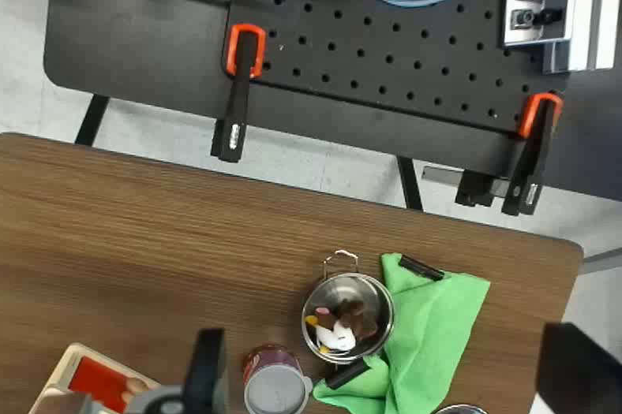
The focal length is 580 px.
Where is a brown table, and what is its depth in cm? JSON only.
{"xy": [113, 236], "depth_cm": 57.8}
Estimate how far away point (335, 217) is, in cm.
59.7
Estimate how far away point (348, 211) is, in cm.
59.6
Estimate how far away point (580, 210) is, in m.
1.366
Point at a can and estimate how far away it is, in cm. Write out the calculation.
Position in the image: (278, 390)
Opposite edges: (243, 384), (311, 384)
Size in the image = 311 - 243 = 68 px
True size ≈ 7.0 cm
Distance from the camera = focal length * true size / size in the image = 580 * 7.0 / 68 = 59.7 cm
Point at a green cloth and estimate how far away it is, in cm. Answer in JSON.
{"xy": [433, 331], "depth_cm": 64.0}
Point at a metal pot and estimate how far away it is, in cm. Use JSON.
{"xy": [349, 289], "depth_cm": 61.5}
